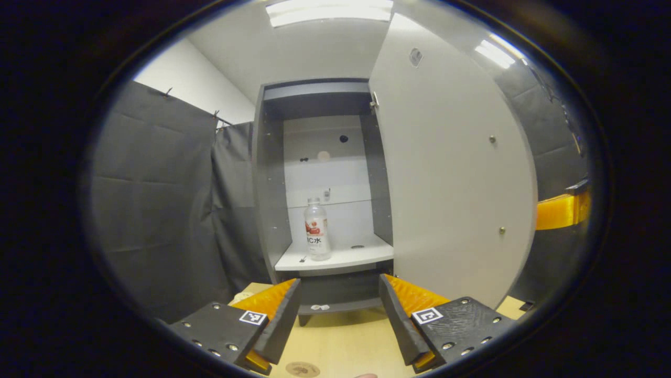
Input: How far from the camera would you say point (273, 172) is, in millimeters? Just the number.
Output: 552
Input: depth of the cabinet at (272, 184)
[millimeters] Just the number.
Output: 532
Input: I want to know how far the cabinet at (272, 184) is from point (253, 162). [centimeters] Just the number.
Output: 15.1
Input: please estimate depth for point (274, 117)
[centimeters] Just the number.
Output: 56.0
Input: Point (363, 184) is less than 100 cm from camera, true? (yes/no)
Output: Yes
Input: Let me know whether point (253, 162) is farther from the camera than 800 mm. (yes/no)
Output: No
